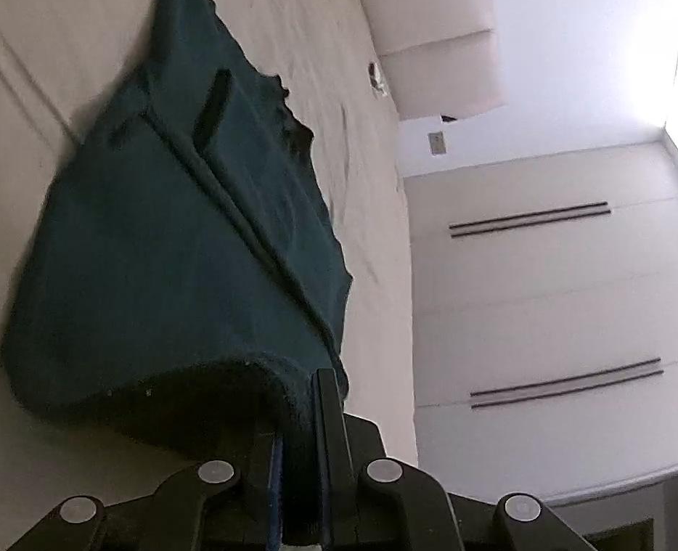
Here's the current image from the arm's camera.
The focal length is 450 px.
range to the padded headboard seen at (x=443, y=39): 1.88 m
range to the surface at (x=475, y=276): 2.61 m
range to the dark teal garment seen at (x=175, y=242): 0.29 m
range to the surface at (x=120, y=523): 0.06 m
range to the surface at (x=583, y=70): 2.19 m
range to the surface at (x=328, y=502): 0.07 m
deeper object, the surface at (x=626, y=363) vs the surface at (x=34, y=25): the surface at (x=626, y=363)
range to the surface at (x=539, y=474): 1.96 m
